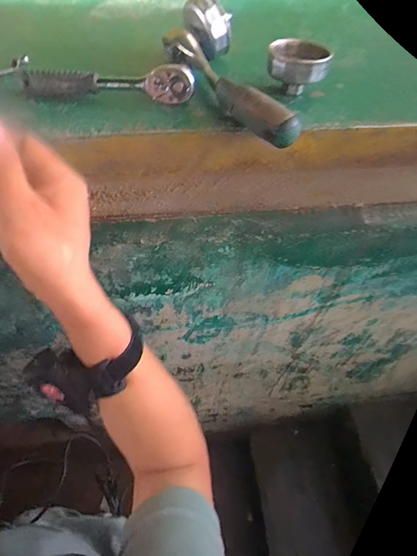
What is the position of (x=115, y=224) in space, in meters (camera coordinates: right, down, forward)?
(-0.098, -0.056, 0.355)

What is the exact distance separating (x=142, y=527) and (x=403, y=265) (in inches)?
17.30

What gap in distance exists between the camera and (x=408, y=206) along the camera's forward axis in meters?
0.385

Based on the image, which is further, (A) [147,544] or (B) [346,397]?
(B) [346,397]

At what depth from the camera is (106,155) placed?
35.6cm

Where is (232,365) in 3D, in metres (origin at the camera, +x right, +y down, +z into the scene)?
(0.048, 0.177, 0.679)

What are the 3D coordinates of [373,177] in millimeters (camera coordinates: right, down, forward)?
(189, -115, 386)

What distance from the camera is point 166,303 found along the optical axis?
477 mm

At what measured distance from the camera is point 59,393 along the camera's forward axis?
31.3cm

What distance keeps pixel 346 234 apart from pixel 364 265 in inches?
3.33

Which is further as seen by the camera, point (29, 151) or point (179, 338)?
point (179, 338)

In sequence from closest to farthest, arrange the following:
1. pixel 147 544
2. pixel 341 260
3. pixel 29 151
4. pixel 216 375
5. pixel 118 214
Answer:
1. pixel 29 151
2. pixel 147 544
3. pixel 118 214
4. pixel 341 260
5. pixel 216 375

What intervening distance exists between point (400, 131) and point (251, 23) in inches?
13.47

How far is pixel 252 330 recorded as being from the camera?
56.8cm

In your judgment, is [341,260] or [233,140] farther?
[341,260]

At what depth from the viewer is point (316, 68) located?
0.361m

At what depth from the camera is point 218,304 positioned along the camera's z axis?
0.492m

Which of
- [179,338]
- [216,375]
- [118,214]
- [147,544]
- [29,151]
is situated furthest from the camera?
[216,375]

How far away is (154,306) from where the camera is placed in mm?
480

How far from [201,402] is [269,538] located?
1.615 ft

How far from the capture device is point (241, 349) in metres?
0.619

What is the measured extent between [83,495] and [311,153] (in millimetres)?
832

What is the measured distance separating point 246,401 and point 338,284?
0.512 metres
